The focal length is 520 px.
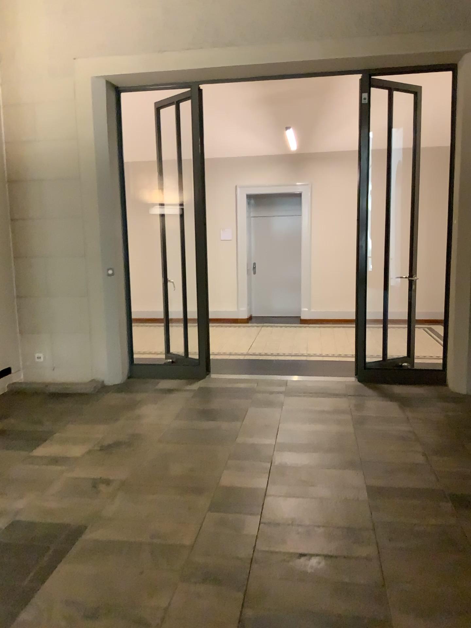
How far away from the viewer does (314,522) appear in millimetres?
2783

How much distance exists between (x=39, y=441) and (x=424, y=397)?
334cm

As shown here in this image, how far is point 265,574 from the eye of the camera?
93.7 inches

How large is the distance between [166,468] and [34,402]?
202 cm

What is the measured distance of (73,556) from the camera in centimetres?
256

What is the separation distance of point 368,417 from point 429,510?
1.48m

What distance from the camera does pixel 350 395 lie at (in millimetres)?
4938

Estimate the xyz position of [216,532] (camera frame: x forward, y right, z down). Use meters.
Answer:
(2.72, -0.10, 1.17)

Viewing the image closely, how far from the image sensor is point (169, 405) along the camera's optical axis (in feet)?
15.7

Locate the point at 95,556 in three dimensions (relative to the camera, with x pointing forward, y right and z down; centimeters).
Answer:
(255, -68, 122)

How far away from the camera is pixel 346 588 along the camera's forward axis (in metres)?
2.27

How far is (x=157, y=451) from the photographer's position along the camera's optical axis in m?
3.76

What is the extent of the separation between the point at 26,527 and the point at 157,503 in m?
0.71

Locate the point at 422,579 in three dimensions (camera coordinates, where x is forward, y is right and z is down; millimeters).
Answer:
(2314, 831, 1206)

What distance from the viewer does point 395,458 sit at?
353 cm

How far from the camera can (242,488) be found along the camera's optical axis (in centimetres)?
319

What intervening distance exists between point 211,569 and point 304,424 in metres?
1.93
